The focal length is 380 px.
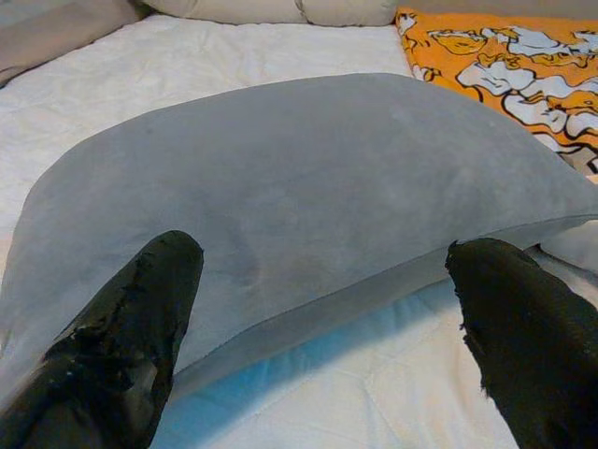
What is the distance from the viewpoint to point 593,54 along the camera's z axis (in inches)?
31.10

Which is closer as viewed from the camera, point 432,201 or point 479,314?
point 479,314

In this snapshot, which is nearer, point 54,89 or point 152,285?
point 152,285

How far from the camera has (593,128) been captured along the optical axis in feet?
1.716

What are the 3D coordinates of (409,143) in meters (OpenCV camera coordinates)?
(0.072, -0.051, 0.242)

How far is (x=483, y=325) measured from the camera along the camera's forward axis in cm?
8.5

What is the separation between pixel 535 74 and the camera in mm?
701

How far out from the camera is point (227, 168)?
21.2 cm

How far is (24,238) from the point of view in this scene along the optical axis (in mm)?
201

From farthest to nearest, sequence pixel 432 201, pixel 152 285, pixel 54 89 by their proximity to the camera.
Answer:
pixel 54 89, pixel 432 201, pixel 152 285

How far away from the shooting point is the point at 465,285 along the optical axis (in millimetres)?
93

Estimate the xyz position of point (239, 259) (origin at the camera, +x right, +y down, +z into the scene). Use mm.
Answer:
(-28, 18, 193)

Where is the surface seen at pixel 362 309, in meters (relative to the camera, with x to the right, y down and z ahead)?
(0.045, 0.057, 0.258)

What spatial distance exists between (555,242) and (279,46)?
0.693 metres

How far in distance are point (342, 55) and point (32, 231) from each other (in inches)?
29.08

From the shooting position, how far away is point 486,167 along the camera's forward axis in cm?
25.0

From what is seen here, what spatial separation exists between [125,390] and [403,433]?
231 mm

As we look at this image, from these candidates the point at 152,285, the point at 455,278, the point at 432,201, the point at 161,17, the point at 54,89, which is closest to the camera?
the point at 152,285

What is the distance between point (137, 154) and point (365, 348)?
207mm

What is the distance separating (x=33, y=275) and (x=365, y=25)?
99.7 centimetres

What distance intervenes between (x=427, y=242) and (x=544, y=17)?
110.1 cm

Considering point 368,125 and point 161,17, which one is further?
point 161,17

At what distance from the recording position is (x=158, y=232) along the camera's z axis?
0.186 m
